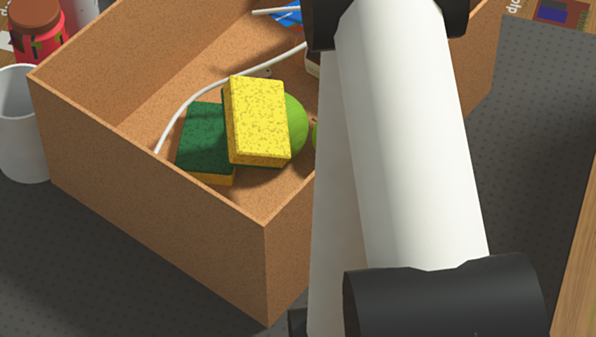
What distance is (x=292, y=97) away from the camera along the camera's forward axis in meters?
1.446

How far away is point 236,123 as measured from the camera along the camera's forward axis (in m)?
1.360

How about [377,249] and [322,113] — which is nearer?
[377,249]

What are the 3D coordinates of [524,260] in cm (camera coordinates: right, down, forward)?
(10.0, 4.0, 60.2)

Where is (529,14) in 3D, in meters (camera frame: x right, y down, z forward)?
(0.424, -0.282, 2.504)

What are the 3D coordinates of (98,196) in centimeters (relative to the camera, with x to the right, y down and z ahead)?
(-20.6, 2.9, 141.2)

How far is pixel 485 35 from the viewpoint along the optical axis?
4.735 ft

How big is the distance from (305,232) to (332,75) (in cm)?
55.4

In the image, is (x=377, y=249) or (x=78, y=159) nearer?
(x=377, y=249)

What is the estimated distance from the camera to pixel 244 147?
1.351 metres

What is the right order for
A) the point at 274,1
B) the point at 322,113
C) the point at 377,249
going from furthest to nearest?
the point at 274,1
the point at 322,113
the point at 377,249

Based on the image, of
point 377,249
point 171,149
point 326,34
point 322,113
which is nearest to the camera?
point 377,249

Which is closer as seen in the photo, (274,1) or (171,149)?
(171,149)

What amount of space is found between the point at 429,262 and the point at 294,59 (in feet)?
3.255

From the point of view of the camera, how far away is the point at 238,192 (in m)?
1.456

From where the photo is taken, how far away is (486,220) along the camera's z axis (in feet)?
4.703

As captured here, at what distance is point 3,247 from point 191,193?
0.260m

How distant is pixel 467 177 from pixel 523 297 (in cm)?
7.3

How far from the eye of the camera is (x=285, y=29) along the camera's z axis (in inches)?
63.24

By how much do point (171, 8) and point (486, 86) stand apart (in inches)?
14.17

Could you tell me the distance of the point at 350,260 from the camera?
0.950 meters

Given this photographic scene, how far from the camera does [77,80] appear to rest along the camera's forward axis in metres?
1.407

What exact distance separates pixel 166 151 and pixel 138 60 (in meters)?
0.104
